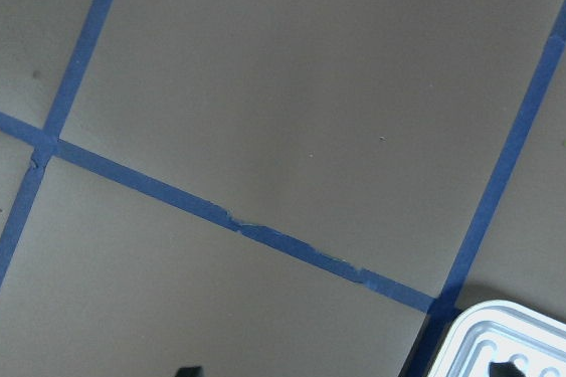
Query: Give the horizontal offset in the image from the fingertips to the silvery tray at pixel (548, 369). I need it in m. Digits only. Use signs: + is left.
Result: -0.125
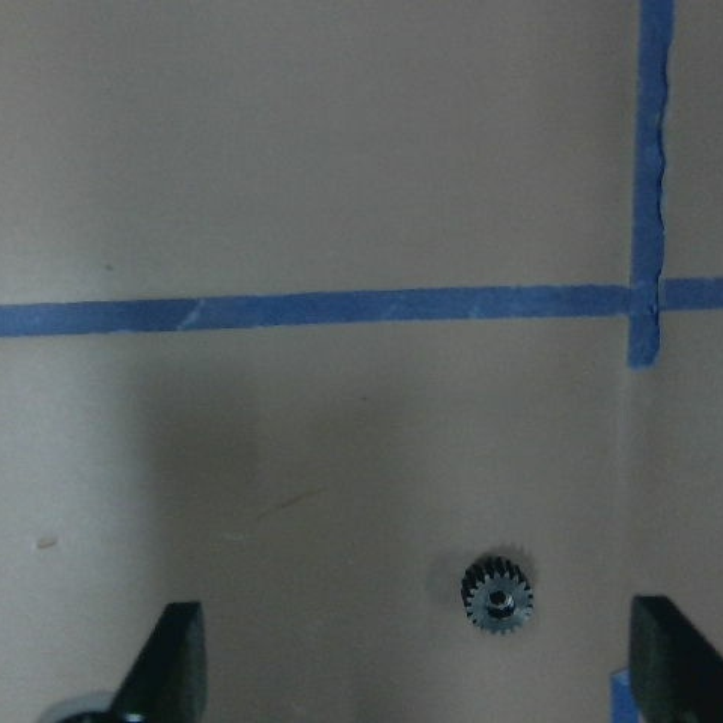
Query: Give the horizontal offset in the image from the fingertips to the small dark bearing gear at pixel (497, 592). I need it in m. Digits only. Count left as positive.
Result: -0.032
